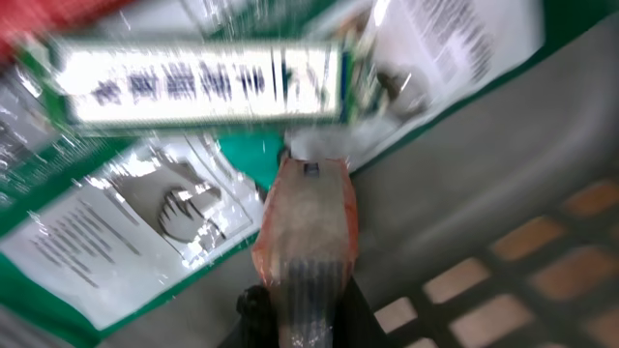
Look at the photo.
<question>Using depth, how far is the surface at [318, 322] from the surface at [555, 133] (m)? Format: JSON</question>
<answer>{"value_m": 0.141}</answer>
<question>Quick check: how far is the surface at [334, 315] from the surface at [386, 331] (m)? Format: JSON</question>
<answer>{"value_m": 0.074}</answer>
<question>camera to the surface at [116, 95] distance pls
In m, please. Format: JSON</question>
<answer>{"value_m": 0.097}</answer>
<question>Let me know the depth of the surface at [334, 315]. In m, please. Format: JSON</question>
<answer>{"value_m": 0.079}</answer>
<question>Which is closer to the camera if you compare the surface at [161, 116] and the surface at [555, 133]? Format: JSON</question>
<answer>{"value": "surface at [161, 116]"}</answer>
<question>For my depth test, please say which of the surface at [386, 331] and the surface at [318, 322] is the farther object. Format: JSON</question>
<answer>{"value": "surface at [386, 331]"}</answer>
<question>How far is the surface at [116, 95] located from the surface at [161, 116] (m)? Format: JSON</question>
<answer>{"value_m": 0.014}</answer>
